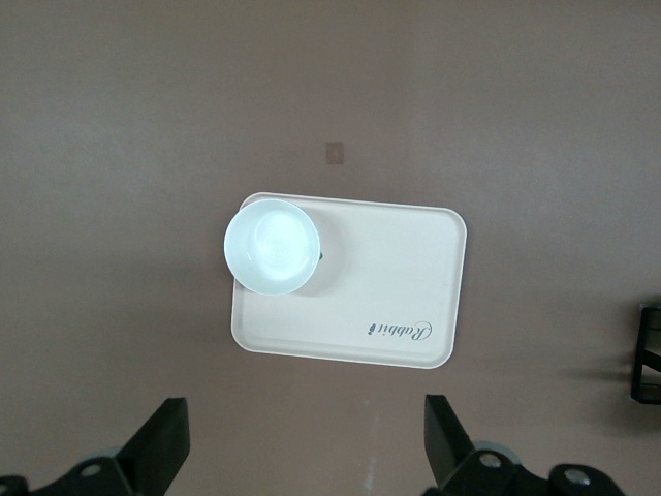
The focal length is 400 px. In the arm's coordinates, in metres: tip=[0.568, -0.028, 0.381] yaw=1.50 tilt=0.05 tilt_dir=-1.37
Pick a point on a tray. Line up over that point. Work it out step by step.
Tray: at (379, 300)
Spot straight below the gripper: (340, 269)
Error right in the picture ≈ 0.053 m
Error up in the picture ≈ -0.043 m
Picture right, in the arm's axes = (cos(yaw), sin(yaw)) = (cos(1.50), sin(1.50)) = (0.071, 0.997)
Picture up, in the arm's axes = (-sin(yaw), cos(yaw)) = (-0.997, 0.071)
Move = error right × picture right + error up × picture up = 0.053 × (0.071, 0.997) + (-0.043) × (-0.997, 0.071) = (0.047, 0.050) m
Goal = tip + move = (0.568, -0.028) + (0.047, 0.050) = (0.615, 0.022) m
Distance to move = √(0.047² + 0.050²) = 0.069 m
Lined up already (within 0.02 m)? 0.069 ≥ 0.02, so no
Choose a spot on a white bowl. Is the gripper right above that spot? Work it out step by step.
White bowl: at (272, 237)
Spot straight below the gripper: (340, 269)
Error right in the picture ≈ -0.089 m
Error up in the picture ≈ 0.046 m
Picture right, in the arm's axes = (cos(yaw), sin(yaw)) = (cos(1.50), sin(1.50)) = (0.071, 0.997)
Picture up, in the arm's axes = (-sin(yaw), cos(yaw)) = (-0.997, 0.071)
Move = error right × picture right + error up × picture up = -0.089 × (0.071, 0.997) + 0.046 × (-0.997, 0.071) = (-0.052, -0.085) m
Goal = tip + move = (0.568, -0.028) + (-0.052, -0.085) = (0.516, -0.113) m
Distance to move = √((-0.052)² + (-0.085)²) = 0.100 m
Lined up (within 0.02 m)? 0.100 ≥ 0.02, so no
